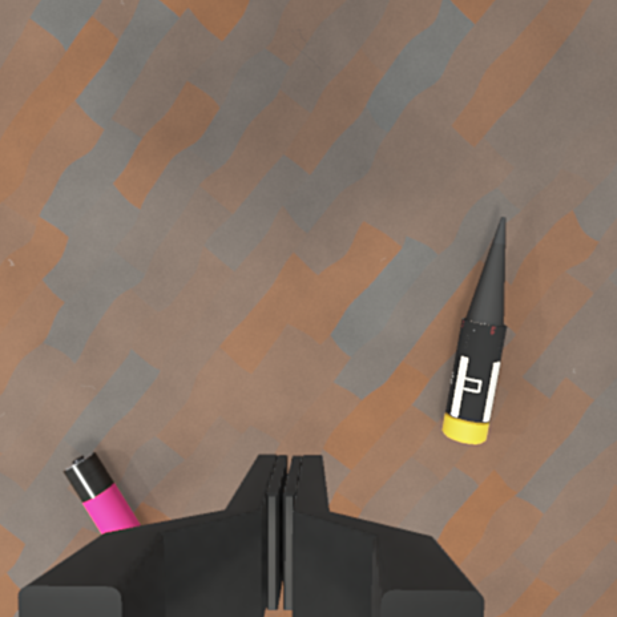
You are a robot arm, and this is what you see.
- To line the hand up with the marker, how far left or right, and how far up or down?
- Right: 2.6 inches, up: 0.7 inches.
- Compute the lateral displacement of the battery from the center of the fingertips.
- Left: 3.5 inches.
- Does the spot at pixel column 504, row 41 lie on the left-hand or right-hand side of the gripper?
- Right.
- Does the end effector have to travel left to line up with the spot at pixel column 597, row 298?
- No.
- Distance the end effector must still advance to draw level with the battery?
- 4.0 inches.
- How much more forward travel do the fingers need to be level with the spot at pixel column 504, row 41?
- 4.4 inches.
